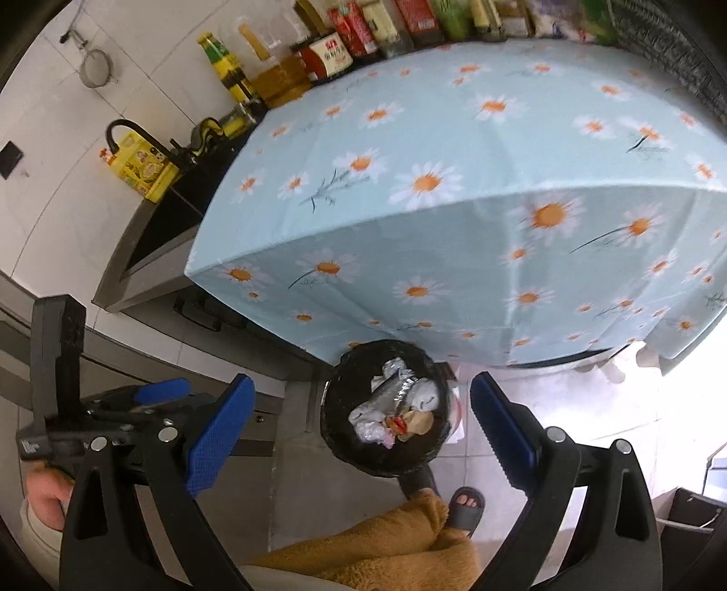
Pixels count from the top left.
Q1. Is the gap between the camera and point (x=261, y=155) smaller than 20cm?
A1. no

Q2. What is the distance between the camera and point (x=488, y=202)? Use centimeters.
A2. 16.8

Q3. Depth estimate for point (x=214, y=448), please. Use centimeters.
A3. 7.5

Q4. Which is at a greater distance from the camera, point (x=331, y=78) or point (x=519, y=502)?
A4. point (x=519, y=502)

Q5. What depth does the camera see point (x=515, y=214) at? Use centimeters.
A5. 17.3

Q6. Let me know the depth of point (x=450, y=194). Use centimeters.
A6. 17.5

